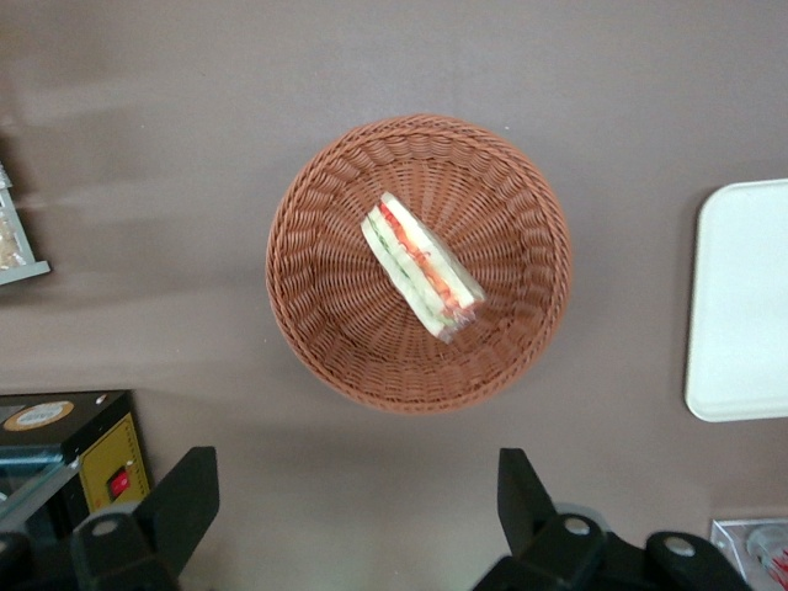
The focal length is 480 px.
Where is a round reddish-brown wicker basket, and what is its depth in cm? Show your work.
Position in the image: (309, 309)
Edge pixels: (312, 371), (525, 157)
Apparent span = √((525 - 312)² + (371 - 157)²) = 302 px
True span ≈ 29.0 cm
Depth = focal length × true span / apparent span = 480 × 29.0 / 302 = 46.1 cm
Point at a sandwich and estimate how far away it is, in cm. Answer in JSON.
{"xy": [420, 266], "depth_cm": 41.0}
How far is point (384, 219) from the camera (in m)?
0.45
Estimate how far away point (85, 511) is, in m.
0.47
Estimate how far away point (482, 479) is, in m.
0.58
